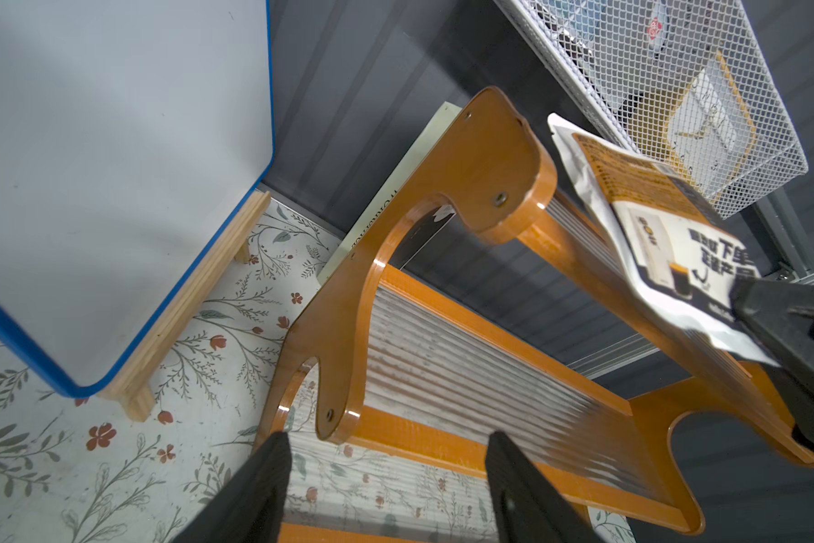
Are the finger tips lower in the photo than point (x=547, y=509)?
no
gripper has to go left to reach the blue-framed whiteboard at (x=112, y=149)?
yes
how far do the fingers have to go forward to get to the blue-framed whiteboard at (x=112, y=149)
0.106 m
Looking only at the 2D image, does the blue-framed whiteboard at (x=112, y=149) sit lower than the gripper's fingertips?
no
